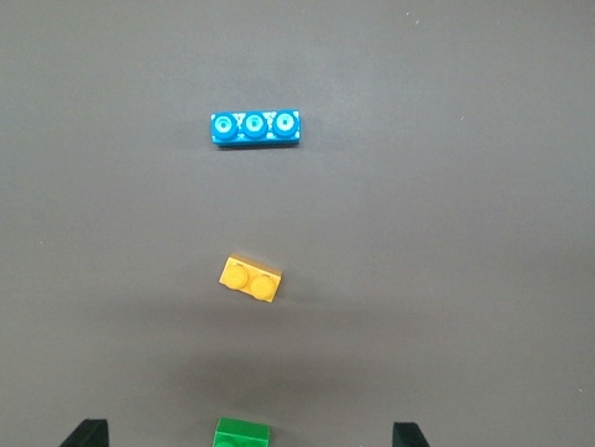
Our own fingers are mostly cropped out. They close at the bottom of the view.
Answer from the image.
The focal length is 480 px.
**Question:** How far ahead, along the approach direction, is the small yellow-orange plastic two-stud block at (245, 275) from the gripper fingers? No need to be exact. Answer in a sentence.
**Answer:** In the gripper's forward direction, the gap from the tips to the small yellow-orange plastic two-stud block at (245, 275) measures 36 cm.

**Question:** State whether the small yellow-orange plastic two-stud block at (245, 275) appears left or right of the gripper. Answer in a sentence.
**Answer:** The small yellow-orange plastic two-stud block at (245, 275) is positioned to the gripper's left.

